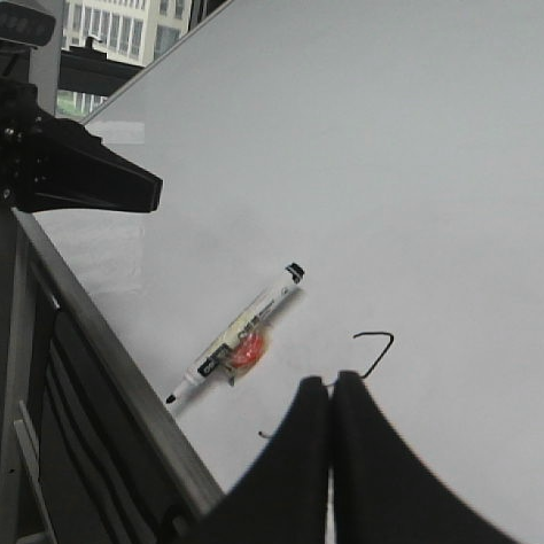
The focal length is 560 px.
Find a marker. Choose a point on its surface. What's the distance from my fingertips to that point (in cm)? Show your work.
Where the fingertips would meet: at (336, 416), depth ≈ 11.7 cm
Marker: at (273, 295), depth ≈ 41.7 cm
Ahead = object depth − fingertip depth = 41.7 − 11.7 = 30.0 cm
Right of the fingertips ≈ -4.5 cm
Down from the fingertips ≈ -0.8 cm
Distance = √(ahead² + right² + down²) = √(30.0² + (-4.5)² + (-0.8)²) = 30.3 cm
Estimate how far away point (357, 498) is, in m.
0.07
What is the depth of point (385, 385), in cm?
35.8
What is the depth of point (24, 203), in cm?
32.9
